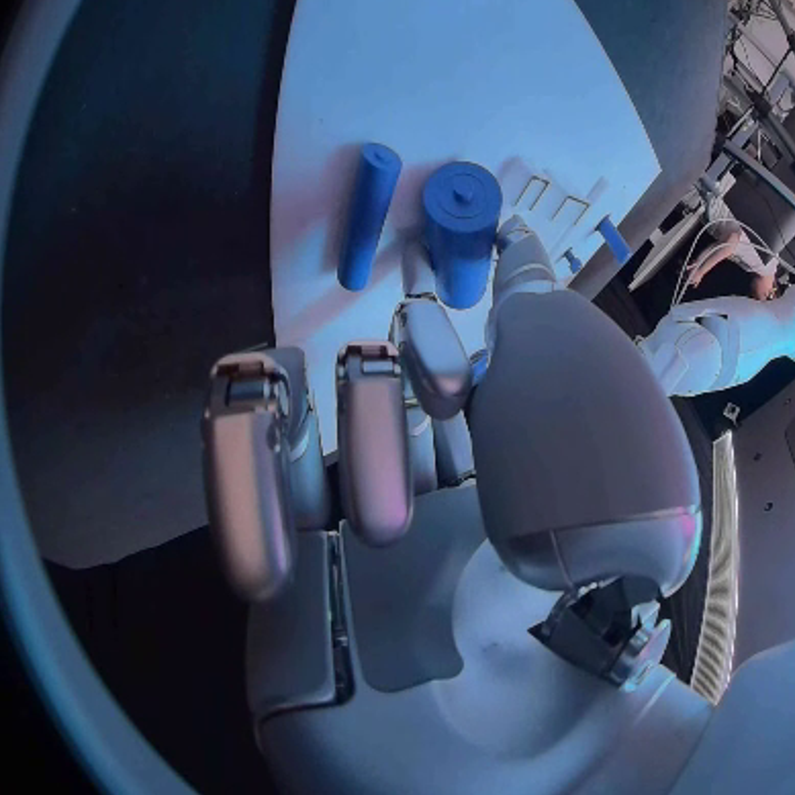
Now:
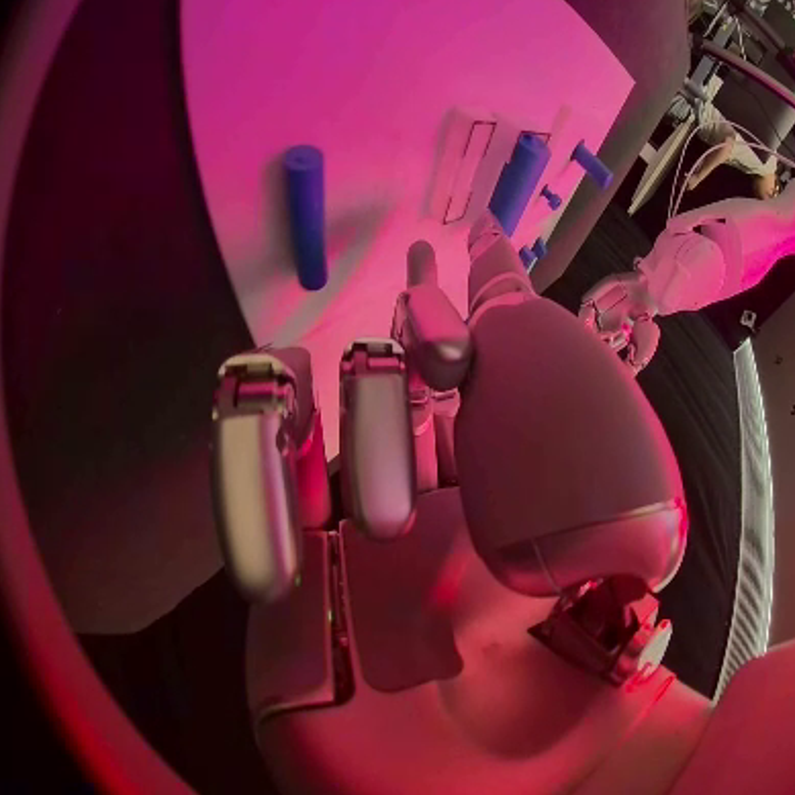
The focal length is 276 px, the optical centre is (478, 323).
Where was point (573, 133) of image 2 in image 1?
[603, 206]
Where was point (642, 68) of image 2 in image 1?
[670, 158]
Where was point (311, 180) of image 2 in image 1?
[384, 181]
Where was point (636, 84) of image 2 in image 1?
[662, 172]
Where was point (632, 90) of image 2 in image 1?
[658, 177]
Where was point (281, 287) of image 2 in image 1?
[318, 277]
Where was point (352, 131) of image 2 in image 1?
[427, 149]
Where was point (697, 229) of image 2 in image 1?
[699, 320]
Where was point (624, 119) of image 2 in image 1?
[645, 201]
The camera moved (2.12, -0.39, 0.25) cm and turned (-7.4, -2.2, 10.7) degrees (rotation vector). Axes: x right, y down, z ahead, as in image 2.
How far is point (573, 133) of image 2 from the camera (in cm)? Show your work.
In image 1: (603, 206)
Lens distortion: too large to triangulate
Estimated depth ≈ 22.5 cm
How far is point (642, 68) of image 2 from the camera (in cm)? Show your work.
In image 1: (670, 158)
Lens distortion: too large to triangulate
Estimated depth ≈ 24.4 cm
